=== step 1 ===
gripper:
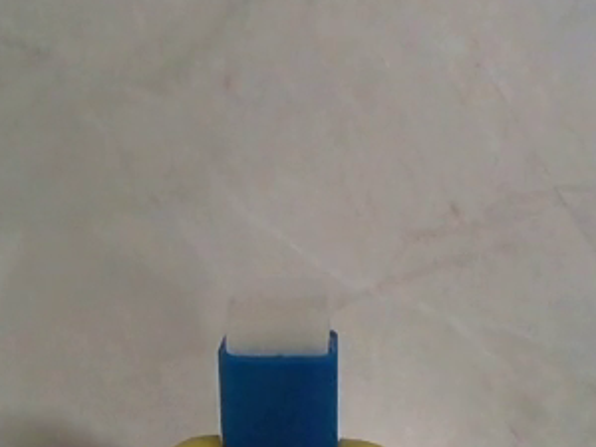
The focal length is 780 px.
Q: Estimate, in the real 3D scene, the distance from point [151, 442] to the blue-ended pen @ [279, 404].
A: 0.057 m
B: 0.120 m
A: A
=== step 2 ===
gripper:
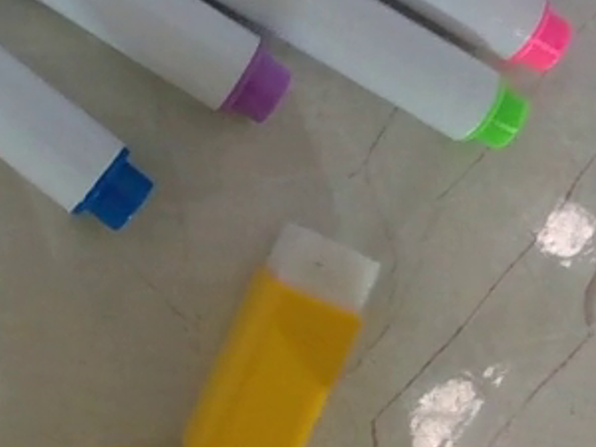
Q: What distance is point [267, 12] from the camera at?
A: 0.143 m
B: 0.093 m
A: B
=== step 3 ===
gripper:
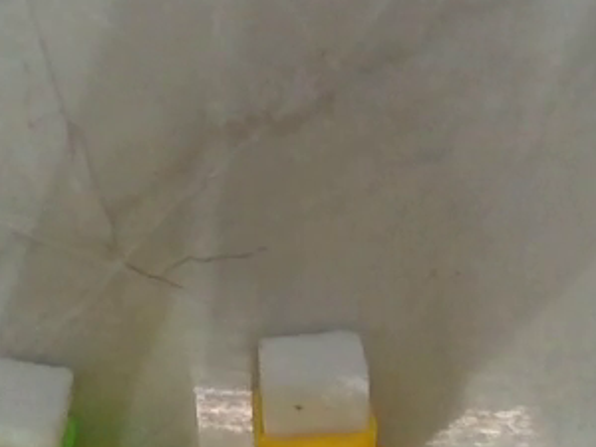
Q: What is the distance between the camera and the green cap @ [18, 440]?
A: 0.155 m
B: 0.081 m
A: B
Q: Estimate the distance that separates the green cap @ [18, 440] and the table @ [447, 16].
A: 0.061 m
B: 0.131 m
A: A
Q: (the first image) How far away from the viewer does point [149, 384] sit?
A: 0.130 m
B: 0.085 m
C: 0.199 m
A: A
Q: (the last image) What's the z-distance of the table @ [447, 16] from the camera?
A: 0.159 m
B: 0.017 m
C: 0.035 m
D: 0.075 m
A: D
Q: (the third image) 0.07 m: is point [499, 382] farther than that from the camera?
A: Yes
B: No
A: A
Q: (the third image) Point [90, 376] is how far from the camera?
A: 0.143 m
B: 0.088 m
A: B
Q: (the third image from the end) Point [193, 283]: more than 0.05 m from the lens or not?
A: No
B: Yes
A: B
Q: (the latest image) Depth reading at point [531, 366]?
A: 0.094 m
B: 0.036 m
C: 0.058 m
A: A
